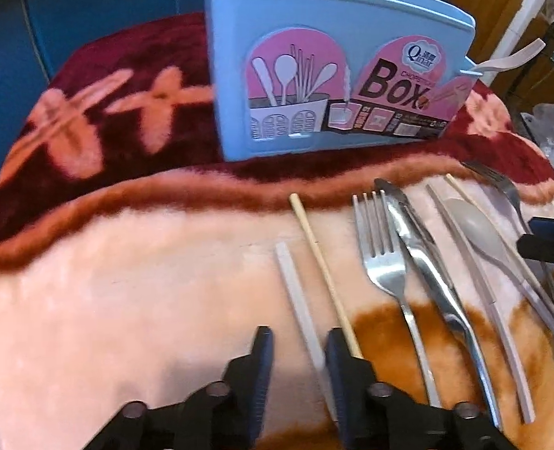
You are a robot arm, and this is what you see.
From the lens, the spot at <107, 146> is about 0.178m away.
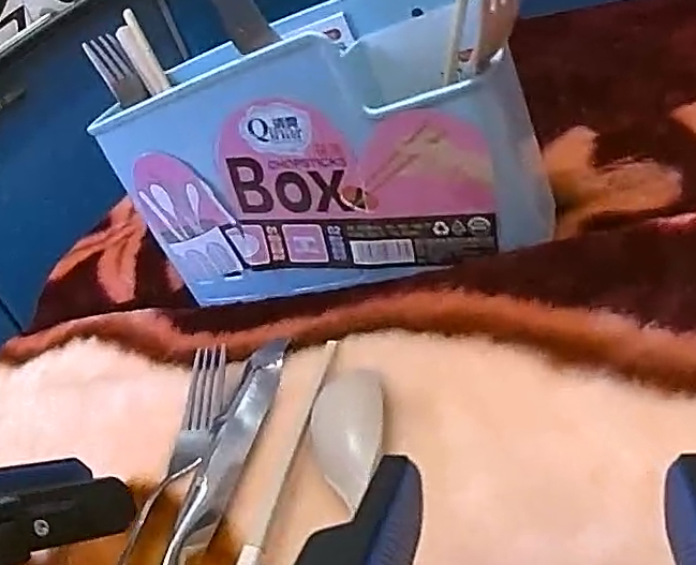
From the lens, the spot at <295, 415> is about 0.230m away.
